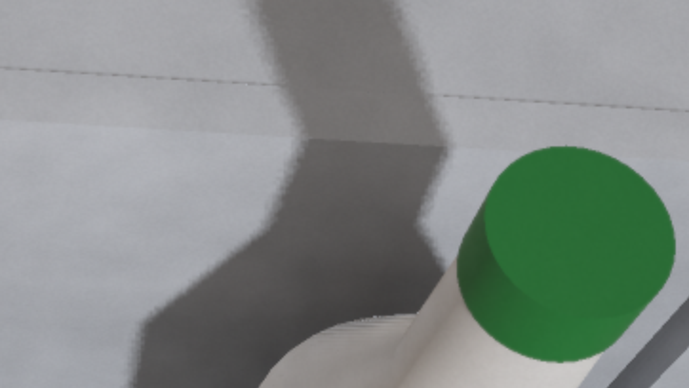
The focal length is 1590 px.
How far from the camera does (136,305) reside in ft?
1.298

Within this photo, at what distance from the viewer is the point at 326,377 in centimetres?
32.4

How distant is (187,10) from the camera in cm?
33.9

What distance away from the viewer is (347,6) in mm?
347

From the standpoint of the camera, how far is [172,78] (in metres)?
0.330

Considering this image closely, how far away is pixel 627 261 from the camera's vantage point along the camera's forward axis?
24.9cm

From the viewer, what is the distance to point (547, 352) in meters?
0.254
